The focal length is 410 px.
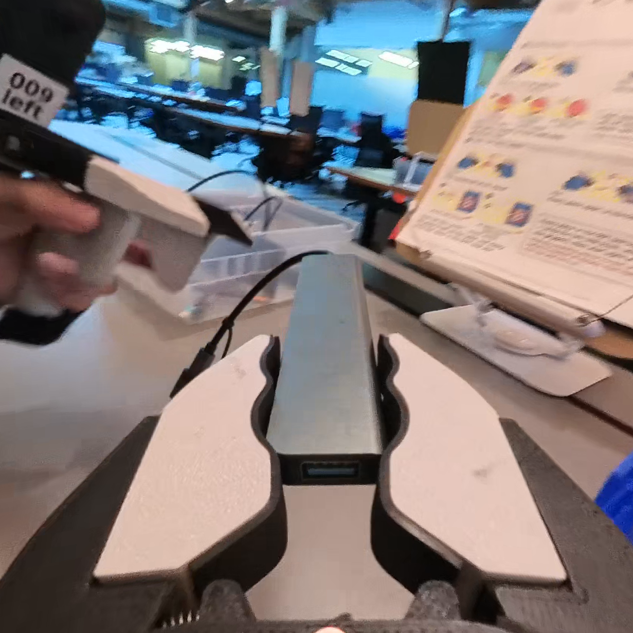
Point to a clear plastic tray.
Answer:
(264, 251)

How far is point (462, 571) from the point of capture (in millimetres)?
59

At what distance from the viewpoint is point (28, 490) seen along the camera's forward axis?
25.1 centimetres

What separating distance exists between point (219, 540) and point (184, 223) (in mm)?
163

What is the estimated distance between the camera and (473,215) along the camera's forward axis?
1.645ft

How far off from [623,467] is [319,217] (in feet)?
1.78

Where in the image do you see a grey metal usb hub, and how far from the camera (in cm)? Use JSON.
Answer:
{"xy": [325, 379], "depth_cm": 11.1}

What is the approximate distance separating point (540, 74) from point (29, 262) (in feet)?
1.84

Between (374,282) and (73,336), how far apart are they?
0.46 meters

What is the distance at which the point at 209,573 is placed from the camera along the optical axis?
0.199 ft

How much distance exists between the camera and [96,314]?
47.1cm

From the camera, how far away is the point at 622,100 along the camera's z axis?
0.45 m

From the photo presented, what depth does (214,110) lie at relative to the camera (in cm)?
433.4

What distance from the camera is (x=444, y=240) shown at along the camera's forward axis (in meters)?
0.51

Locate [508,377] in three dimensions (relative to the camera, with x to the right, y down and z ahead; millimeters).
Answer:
(232, 75, 484)

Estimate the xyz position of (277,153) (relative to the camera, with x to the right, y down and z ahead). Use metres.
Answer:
(-0.317, -1.336, 3.700)

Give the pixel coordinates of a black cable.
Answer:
(242, 300)

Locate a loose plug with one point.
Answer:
(199, 361)
